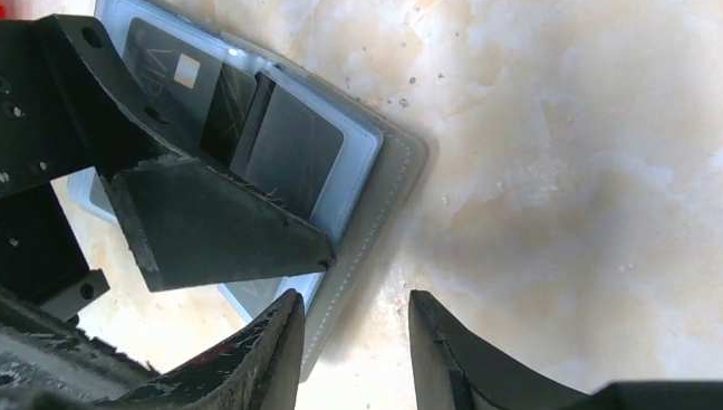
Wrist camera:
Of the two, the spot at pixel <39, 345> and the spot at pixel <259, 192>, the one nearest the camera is the spot at pixel <39, 345>.
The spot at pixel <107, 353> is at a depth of 8.4cm.
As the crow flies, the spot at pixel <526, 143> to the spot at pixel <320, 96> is 7.3cm.
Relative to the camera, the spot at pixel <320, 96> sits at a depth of 17.3cm.
